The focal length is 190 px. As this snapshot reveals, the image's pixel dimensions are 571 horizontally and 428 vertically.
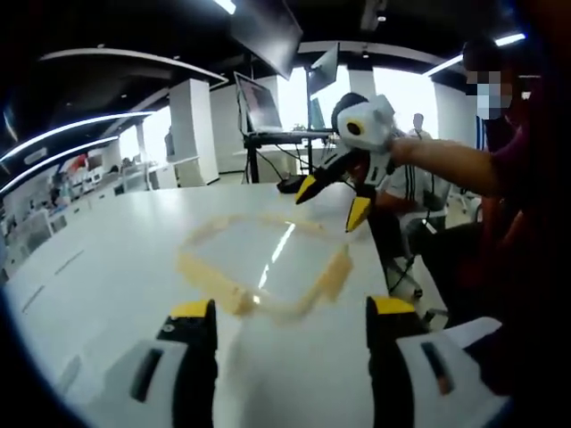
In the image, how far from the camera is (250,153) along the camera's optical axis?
0.749 m

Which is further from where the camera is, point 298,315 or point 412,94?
point 412,94

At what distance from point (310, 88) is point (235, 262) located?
1543mm

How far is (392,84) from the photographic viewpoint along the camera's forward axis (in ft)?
9.492

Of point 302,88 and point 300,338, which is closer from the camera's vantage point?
point 300,338

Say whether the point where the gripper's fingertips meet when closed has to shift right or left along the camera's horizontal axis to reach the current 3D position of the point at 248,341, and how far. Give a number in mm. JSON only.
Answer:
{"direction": "left", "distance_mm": 30}

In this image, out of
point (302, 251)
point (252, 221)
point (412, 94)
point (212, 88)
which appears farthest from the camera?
point (212, 88)

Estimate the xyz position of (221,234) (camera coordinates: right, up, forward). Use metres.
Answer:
(-0.109, -0.036, 0.290)

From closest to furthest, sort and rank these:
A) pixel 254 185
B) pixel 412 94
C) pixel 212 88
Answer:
1. pixel 254 185
2. pixel 412 94
3. pixel 212 88

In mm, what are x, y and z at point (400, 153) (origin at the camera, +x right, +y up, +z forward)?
(197, 104, 273)

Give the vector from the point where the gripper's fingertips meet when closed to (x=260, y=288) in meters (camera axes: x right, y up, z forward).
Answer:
(-0.026, -0.028, 0.057)

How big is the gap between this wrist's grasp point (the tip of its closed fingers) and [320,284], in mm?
71

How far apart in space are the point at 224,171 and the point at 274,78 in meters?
2.919

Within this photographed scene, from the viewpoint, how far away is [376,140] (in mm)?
227

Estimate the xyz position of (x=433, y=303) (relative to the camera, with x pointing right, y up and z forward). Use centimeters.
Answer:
(93.5, -58.5, 81.8)

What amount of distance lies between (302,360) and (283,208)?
12.02 inches

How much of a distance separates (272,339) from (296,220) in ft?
0.728

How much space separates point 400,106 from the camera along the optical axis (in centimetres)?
304.6

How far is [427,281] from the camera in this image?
1002mm

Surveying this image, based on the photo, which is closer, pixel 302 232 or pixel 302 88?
pixel 302 232

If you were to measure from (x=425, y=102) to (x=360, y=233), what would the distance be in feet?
15.087

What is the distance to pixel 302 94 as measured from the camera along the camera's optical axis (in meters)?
3.632

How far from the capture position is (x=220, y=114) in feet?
14.637

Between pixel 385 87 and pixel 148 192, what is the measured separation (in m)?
4.496

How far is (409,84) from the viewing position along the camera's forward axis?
8.962ft

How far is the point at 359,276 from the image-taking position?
0.608 ft

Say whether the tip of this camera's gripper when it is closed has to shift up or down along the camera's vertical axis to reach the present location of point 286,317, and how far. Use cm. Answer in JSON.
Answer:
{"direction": "down", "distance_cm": 4.1}
